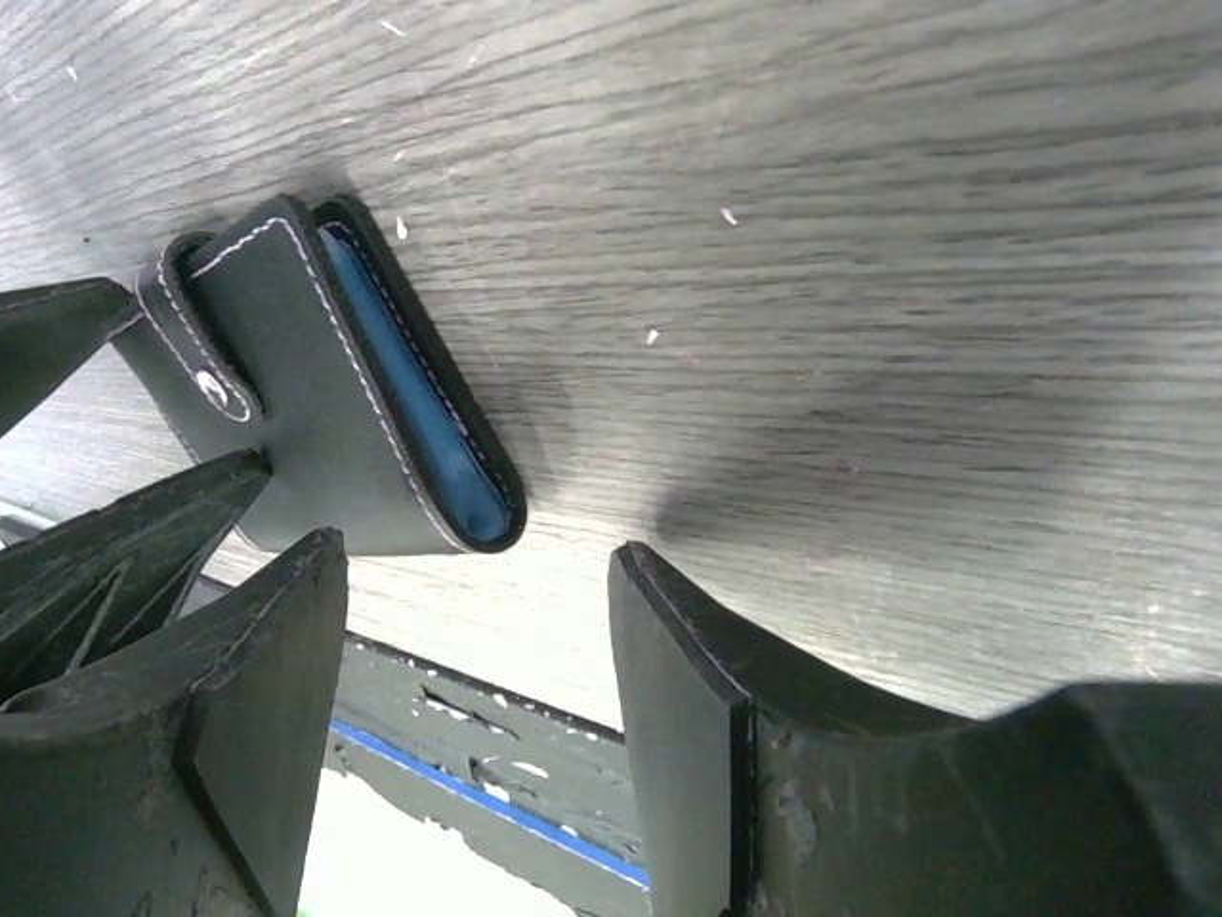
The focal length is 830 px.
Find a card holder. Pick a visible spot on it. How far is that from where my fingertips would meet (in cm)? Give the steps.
Where the fingertips would meet: pixel (476, 554), depth ≈ 14.9 cm
Card holder: pixel (283, 352), depth ≈ 16.5 cm
Ahead = object depth - fingertip depth = 16.5 - 14.9 = 1.6 cm
Right of the fingertips ≈ -3.9 cm
Down from the fingertips ≈ -3.9 cm
Total distance = √(ahead² + right² + down²) = √(1.6² + (-3.9)² + (-3.9)²) = 5.7 cm
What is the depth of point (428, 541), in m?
0.17
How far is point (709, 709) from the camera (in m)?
0.08
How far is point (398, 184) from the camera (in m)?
0.14
